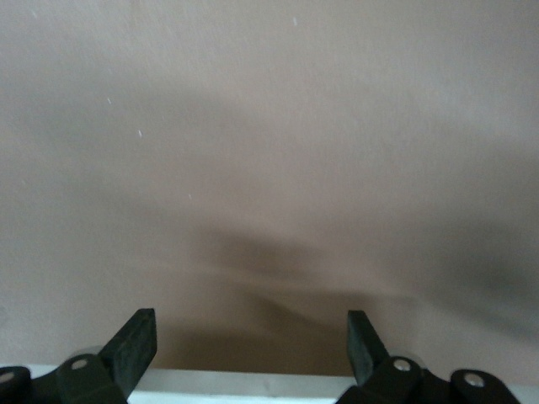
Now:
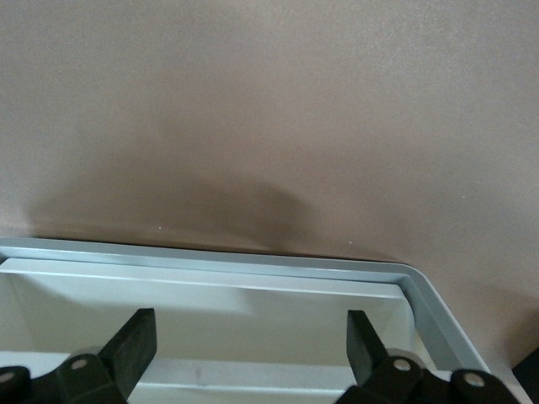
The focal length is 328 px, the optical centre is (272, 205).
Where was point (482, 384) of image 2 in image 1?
on the gripper
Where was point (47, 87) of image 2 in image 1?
[129, 305]
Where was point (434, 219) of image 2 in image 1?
hidden
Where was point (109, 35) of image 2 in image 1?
[179, 271]
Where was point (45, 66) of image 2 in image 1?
[129, 292]
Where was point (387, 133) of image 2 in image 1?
[396, 327]
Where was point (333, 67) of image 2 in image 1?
[347, 284]
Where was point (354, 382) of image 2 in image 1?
on the gripper
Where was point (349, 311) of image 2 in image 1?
on the gripper
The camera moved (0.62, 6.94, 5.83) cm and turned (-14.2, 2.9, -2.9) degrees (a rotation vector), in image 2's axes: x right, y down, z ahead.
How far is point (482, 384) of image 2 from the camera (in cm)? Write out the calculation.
Match in image 1: it moves with the camera, so can't triangulate
Depth by eye ≈ 9.4 cm
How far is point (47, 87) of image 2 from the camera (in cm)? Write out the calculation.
Match in image 1: (129, 305)
Lens distortion: small
Without the rotation = (129, 305) rotated by (14.2, -2.9, 2.9) degrees = (112, 215)
Disparity in y = 215 - 87 = 128 px
Pixels from centre = 215 - 205 = 10 px
Depth = (focal length × move down - pixels from centre × move ahead) / disparity = (328 × 6.94 - 10 × 5.83) / 128 = (2276.32 - 58.3) / 128 = 2218.02 / 128 = 17.3 cm
